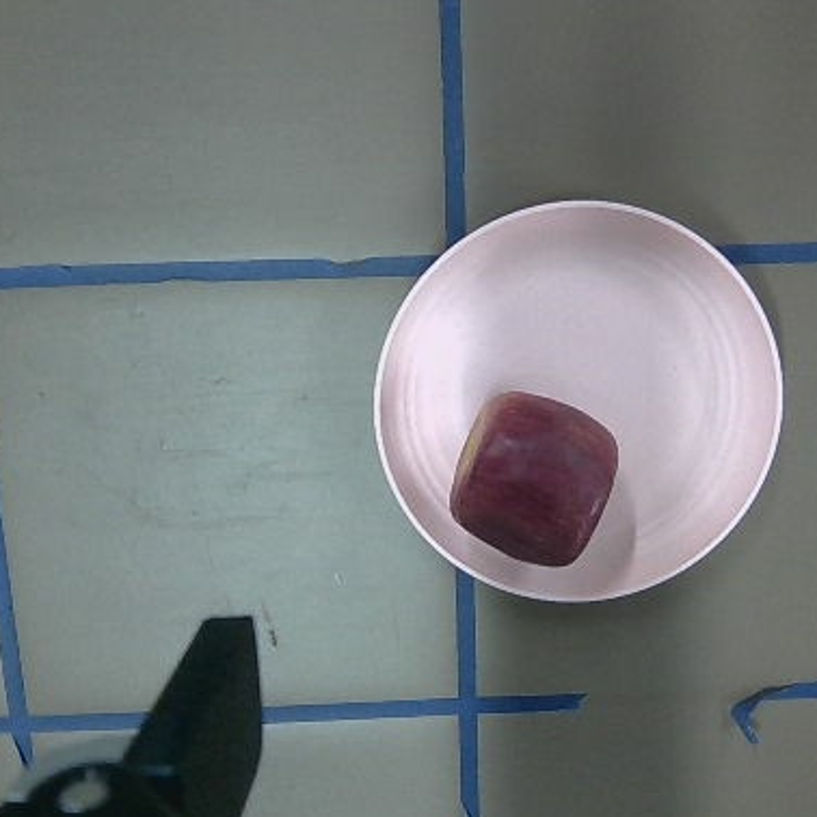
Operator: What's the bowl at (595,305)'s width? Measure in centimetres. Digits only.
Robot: 19.6
